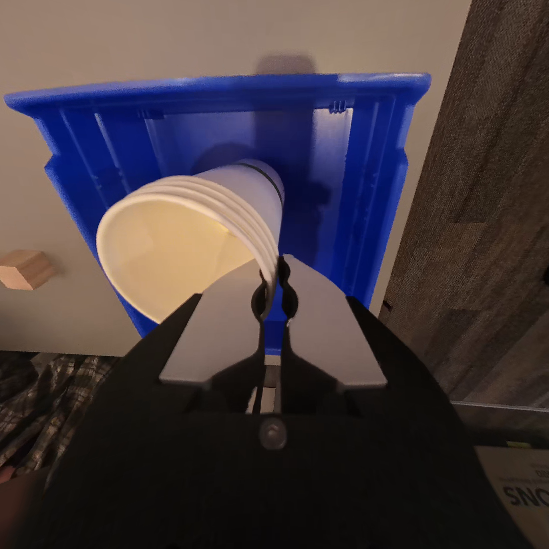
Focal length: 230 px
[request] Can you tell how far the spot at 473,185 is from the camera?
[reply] Roughly 35 in.
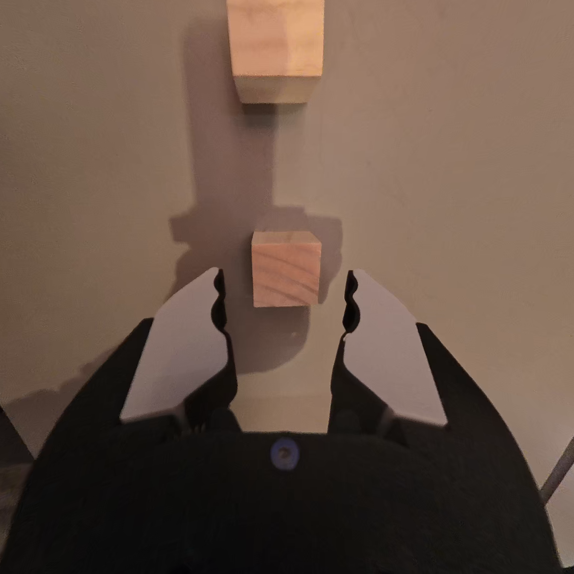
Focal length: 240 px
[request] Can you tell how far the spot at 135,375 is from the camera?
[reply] Roughly 3 in.
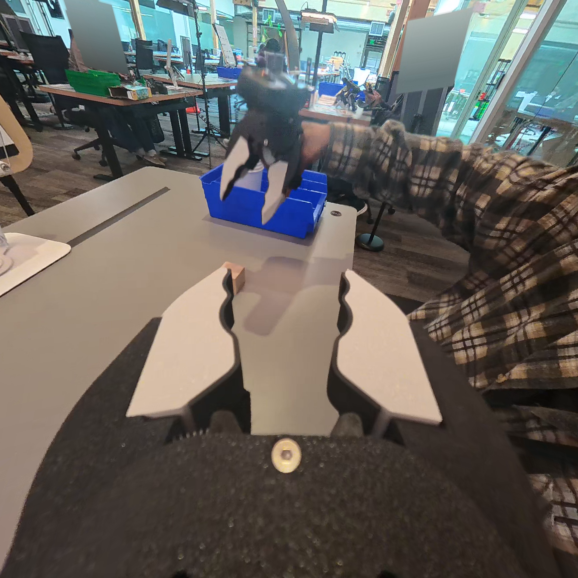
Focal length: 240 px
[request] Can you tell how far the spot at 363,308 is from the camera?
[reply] Roughly 4 in.
